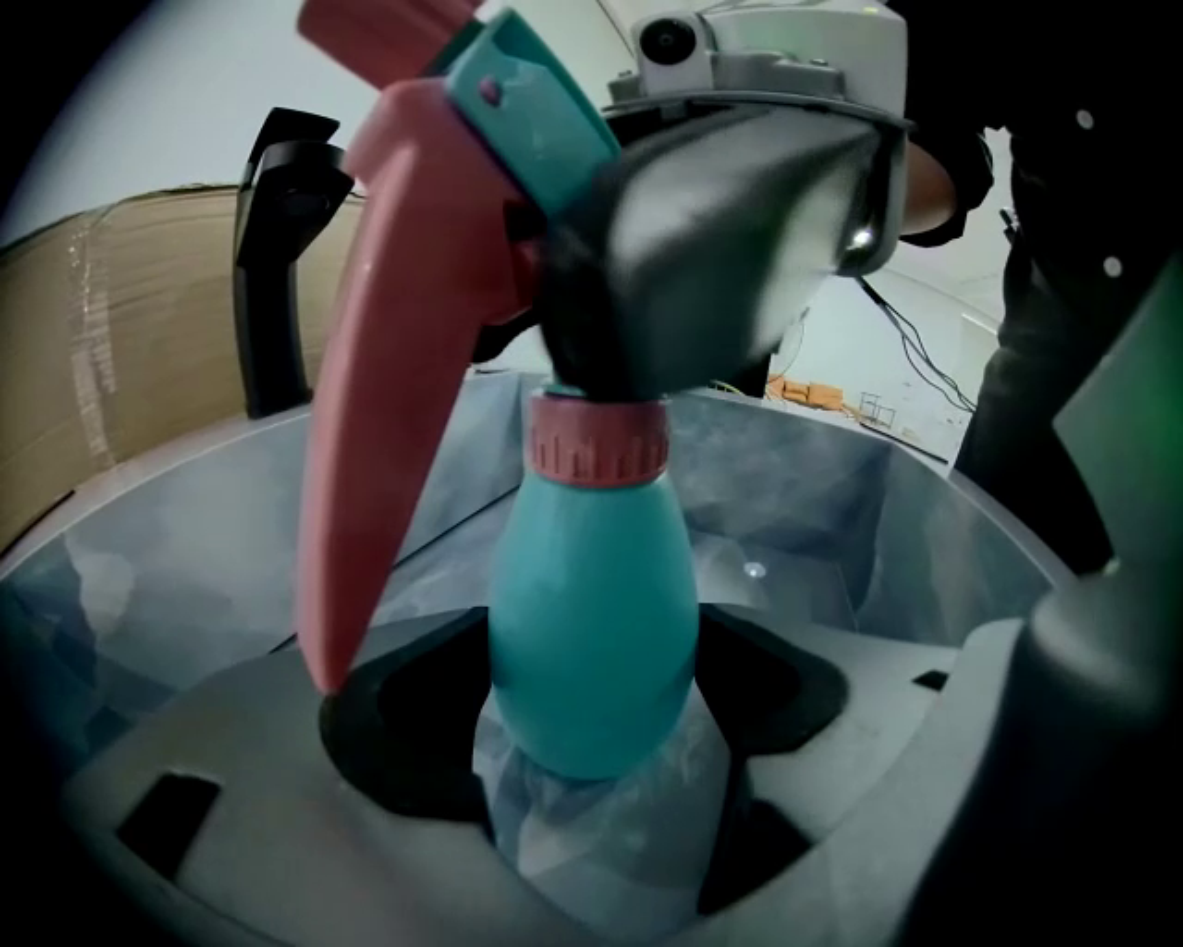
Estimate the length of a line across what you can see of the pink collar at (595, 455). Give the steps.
Physical size ≈ 1.6 cm
Opposite edges: (593, 486), (600, 404)
Apparent size = √((600 − 593)² + (486 − 404)²) = 82 px
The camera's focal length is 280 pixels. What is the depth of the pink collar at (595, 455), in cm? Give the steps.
Depth = focal length × physical size ÷ apparent size = 280 × 1.6 ÷ 82 = 5.5 cm
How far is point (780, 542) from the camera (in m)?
0.227
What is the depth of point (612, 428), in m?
0.052
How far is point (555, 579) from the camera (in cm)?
5.6
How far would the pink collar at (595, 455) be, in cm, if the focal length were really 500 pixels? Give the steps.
Depth = focal length × physical size ÷ apparent size = 500 × 1.6 ÷ 82 = 9.8 cm
